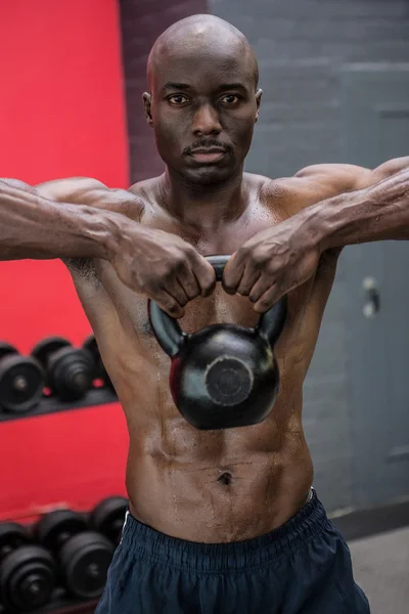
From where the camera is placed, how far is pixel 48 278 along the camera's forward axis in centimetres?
372

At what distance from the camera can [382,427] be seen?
14.1 feet

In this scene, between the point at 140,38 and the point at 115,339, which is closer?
the point at 115,339

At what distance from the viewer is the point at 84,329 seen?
3.88m

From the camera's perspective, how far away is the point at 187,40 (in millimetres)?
1607

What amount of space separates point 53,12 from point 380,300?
196 cm

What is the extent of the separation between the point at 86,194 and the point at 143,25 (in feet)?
7.04

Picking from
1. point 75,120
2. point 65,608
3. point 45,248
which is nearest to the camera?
point 45,248

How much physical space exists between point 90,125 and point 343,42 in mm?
1189

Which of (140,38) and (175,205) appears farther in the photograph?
(140,38)

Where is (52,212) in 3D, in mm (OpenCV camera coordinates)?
(-271, -169, 1580)

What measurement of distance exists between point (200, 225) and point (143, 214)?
0.39 ft

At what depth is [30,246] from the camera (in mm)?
1583

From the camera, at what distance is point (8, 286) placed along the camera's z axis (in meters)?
3.63

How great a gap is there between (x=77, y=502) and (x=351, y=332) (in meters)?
1.47

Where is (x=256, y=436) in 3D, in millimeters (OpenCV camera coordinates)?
(102, 257, 1754)

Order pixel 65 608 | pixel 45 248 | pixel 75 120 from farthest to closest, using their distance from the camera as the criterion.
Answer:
pixel 75 120
pixel 65 608
pixel 45 248

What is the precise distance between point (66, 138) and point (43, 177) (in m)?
0.20

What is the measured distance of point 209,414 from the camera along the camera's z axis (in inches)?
55.0

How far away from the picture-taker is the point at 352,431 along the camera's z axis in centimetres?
421

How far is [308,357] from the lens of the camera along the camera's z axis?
1.81m

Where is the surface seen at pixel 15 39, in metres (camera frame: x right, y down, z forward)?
(-0.75, -1.06, 3.50)

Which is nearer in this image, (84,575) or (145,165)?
(84,575)
